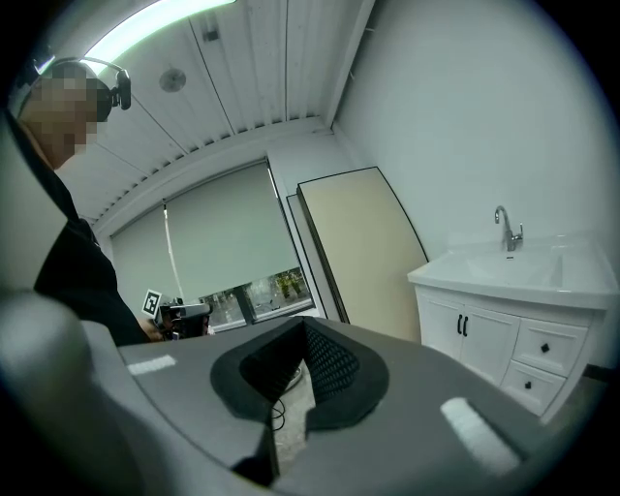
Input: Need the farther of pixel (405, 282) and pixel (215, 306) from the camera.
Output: Pixel (215, 306)
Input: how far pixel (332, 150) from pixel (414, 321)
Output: 2.19 meters
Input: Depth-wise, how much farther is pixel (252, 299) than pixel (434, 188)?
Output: 0.98 meters
